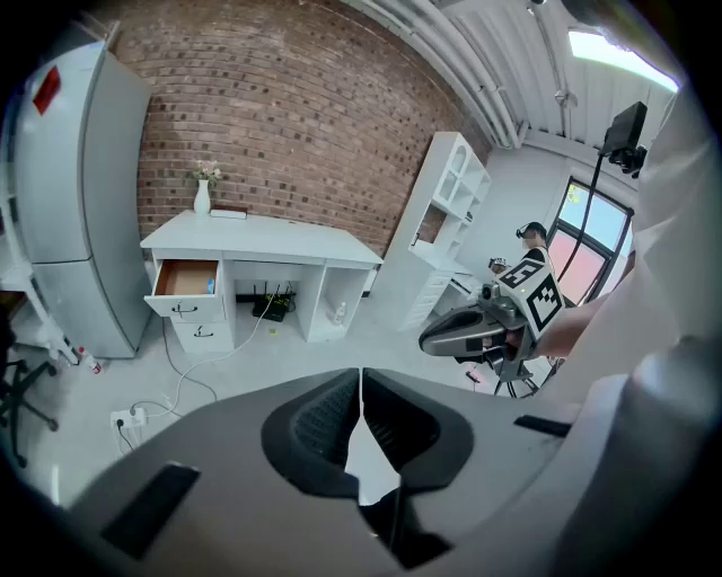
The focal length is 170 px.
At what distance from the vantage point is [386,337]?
1.669 metres

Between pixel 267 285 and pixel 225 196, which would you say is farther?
pixel 267 285

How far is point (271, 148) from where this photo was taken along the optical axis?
2.980 feet

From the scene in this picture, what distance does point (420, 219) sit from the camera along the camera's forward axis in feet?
5.199

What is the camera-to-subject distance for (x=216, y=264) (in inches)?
28.81

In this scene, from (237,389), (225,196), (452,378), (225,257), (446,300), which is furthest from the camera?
(446,300)

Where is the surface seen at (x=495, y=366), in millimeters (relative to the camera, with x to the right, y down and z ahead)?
(185, 113, 190)

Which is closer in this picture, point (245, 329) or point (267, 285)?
point (245, 329)

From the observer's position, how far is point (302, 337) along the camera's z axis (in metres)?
1.329

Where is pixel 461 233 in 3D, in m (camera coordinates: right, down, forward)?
(1.390, -0.751, 2.163)

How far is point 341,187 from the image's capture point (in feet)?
4.414

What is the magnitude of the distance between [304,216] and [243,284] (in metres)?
0.779

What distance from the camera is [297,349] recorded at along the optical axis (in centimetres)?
121.0

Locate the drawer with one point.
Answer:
(186, 278)

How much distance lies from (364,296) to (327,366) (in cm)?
113.2

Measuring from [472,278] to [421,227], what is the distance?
2.988ft

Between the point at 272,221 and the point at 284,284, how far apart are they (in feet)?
1.919

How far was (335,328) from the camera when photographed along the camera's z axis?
4.668 ft
